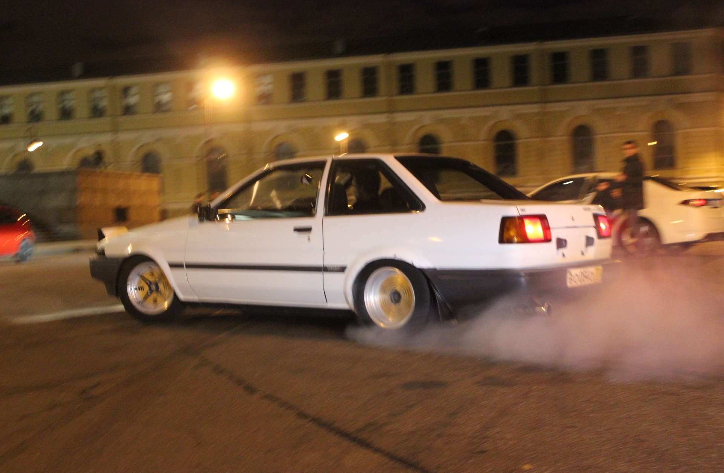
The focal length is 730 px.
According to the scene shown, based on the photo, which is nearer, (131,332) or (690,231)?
(131,332)

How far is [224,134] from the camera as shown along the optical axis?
44625 millimetres

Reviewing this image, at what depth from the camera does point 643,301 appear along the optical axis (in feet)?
25.0

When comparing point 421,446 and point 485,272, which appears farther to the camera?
point 485,272

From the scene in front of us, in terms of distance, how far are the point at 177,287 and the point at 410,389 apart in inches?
124

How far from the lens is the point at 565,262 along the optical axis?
558 cm

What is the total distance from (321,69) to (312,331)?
3857cm

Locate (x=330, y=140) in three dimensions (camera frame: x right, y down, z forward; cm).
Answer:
(-183, -568, 4275)

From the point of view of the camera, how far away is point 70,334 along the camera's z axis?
6.89 metres

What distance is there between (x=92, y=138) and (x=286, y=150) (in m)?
13.4

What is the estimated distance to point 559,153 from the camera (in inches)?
1582

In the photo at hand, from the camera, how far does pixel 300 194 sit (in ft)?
20.9

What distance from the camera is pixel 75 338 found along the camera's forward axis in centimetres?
666

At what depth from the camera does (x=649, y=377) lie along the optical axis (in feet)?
15.0

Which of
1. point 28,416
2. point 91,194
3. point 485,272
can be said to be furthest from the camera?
point 91,194

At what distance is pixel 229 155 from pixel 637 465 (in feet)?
140

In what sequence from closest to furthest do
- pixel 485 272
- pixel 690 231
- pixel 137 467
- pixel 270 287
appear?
pixel 137 467
pixel 485 272
pixel 270 287
pixel 690 231

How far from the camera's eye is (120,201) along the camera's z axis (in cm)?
3144

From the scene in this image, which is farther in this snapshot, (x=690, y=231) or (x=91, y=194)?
(x=91, y=194)

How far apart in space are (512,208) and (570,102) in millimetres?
37128

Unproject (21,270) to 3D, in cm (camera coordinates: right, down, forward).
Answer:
(-711, 71, 1514)

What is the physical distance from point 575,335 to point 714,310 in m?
1.78

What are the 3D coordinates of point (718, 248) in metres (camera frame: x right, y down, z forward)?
(6.98, 0.23, 14.19)
